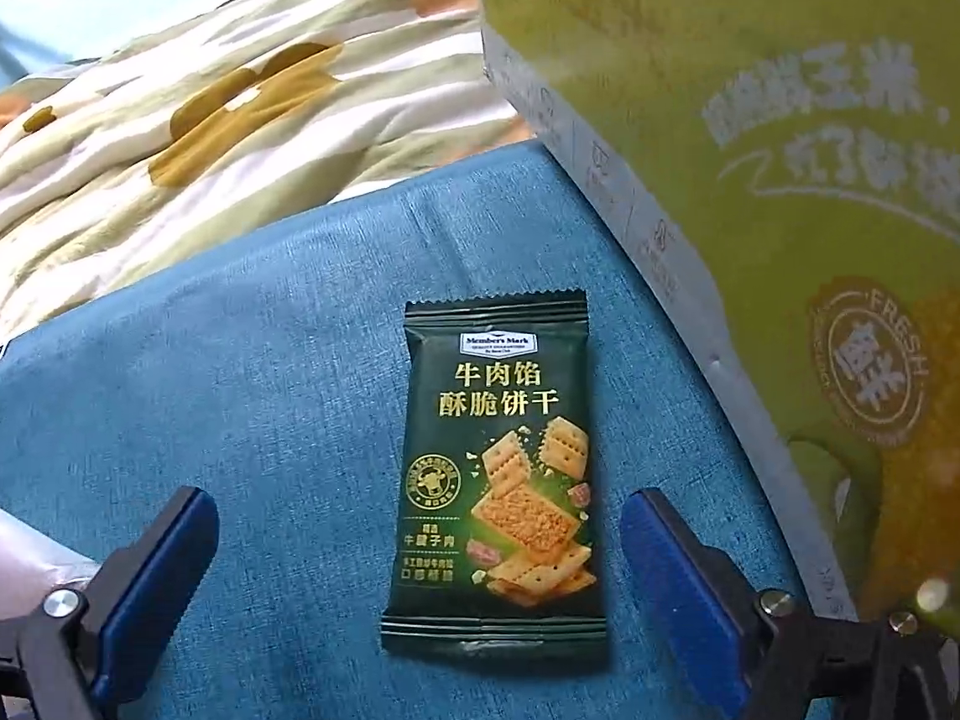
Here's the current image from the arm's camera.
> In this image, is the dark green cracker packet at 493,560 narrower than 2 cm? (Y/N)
N
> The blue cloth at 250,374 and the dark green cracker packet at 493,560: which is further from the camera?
The blue cloth
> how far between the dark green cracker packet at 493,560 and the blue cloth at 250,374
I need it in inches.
3.7 in
